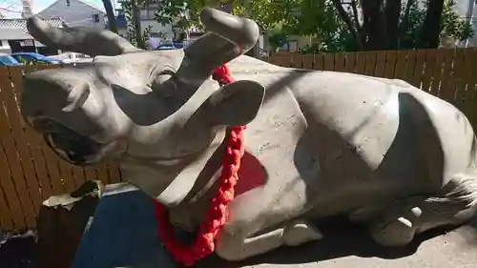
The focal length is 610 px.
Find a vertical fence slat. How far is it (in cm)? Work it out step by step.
Position in the image: (21, 145)
Opposite edges: (10, 67), (34, 225)
Apparent size = sqrt((34 - 10)**2 + (225 - 67)**2) = 160 px
Physical size ~ 108.2 cm
Depth = focal length * physical size / apparent size = 610 * 108.2 / 160 = 412.5 cm
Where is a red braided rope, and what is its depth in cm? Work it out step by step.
Position in the image: (217, 200)
Opposite edges: (185, 265), (229, 71)
Apparent size = sqrt((229 - 185)**2 + (265 - 71)**2) = 199 px
Physical size ~ 60.1 cm
Depth = focal length * physical size / apparent size = 610 * 60.1 / 199 = 184.2 cm
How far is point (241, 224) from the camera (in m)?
1.879
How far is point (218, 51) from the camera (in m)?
1.643
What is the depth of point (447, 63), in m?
4.831
